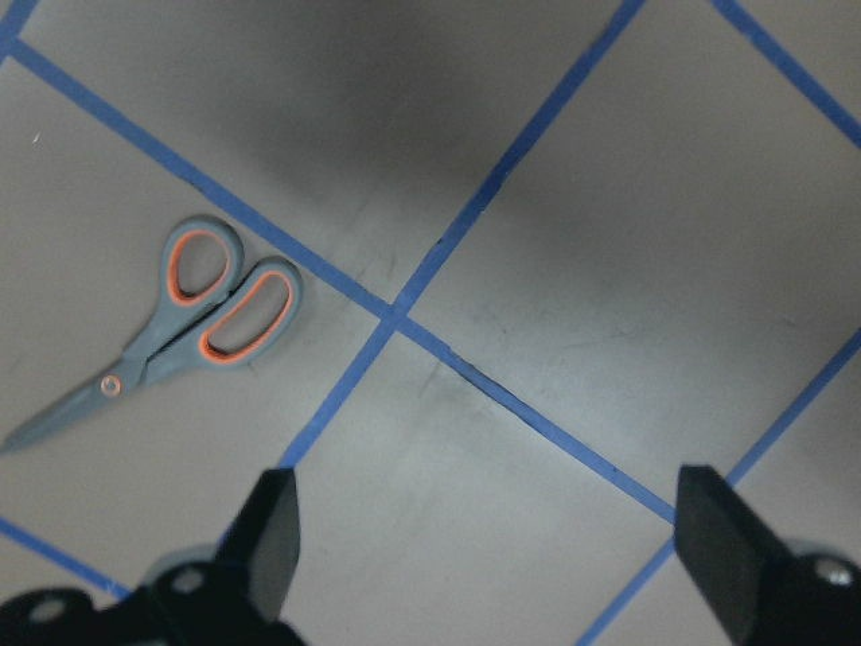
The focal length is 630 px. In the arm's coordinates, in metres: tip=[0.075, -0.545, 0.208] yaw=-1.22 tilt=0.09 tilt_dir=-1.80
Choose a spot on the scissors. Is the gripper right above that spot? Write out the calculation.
Scissors: pixel (175, 342)
Spot straight below the gripper: (444, 302)
Offset right in the picture ≈ -0.145 m
Offset up in the picture ≈ -0.015 m
Picture right, in the arm's axes = (cos(yaw), sin(yaw)) = (cos(-1.22), sin(-1.22)) = (0.344, -0.939)
Picture up, in the arm's axes = (-sin(yaw), cos(yaw)) = (0.939, 0.344)
Move = offset right × picture right + offset up × picture up = -0.145 × (0.344, -0.939) + (-0.015) × (0.939, 0.344) = (-0.064, 0.131) m
New position = tip + move = (0.075, -0.545) + (-0.064, 0.131) = (0.011, -0.414) m
Length of the move = √((-0.064)² + 0.131²) = 0.146 m
Lined up (within 0.02 m)? 0.146 ≥ 0.02, so no
